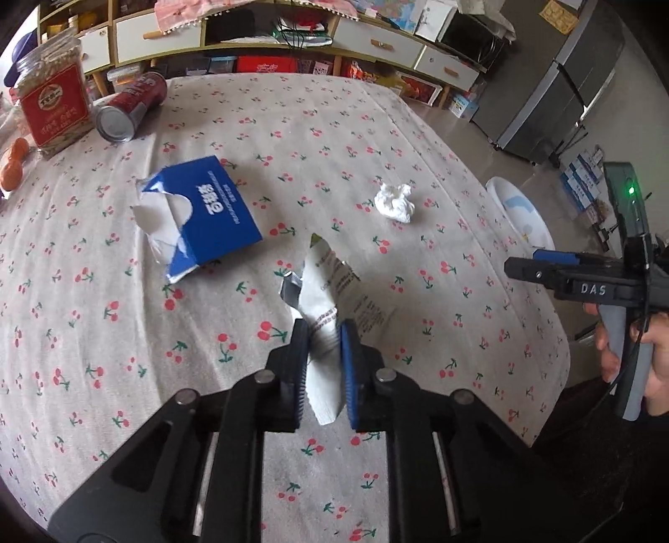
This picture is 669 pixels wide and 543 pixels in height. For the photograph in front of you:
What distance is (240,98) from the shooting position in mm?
262

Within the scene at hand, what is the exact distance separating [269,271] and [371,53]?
1265 mm

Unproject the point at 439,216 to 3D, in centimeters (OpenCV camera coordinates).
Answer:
(11.8, -4.7, 24.1)

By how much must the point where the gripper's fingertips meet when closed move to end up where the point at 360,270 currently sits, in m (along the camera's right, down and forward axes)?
(0.027, -0.029, 0.055)

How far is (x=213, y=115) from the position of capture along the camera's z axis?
0.236 metres

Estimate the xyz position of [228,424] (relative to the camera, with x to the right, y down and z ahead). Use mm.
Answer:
(-25, 43, 55)

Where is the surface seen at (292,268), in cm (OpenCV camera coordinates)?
(-2.1, 0.4, 17.3)

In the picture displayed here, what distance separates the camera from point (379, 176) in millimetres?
246

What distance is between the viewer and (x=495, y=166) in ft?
3.759

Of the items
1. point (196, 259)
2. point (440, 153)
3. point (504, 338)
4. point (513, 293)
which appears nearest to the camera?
point (196, 259)

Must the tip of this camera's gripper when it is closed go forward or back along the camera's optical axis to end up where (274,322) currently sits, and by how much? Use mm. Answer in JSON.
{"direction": "forward", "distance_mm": 22}

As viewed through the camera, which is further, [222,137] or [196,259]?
[222,137]

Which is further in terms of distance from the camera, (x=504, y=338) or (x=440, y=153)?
(x=440, y=153)

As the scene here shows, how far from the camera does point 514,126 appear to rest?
1107 millimetres

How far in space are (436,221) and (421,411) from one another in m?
0.212

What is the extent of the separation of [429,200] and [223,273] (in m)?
0.210

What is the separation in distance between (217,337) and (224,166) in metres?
0.146

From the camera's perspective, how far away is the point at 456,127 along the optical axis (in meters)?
1.241

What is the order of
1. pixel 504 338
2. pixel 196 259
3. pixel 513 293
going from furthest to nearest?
pixel 513 293 → pixel 504 338 → pixel 196 259

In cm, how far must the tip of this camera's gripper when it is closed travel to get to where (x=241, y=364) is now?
5.3

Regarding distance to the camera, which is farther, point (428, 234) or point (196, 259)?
point (428, 234)

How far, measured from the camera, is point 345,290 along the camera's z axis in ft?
0.429

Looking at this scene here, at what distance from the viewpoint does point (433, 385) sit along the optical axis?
6.07 inches

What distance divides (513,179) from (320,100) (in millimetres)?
1451

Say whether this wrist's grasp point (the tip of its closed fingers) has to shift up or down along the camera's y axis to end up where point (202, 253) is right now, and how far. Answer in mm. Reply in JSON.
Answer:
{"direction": "up", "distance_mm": 40}

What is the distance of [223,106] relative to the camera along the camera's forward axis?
0.247 m

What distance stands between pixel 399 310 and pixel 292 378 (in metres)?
0.119
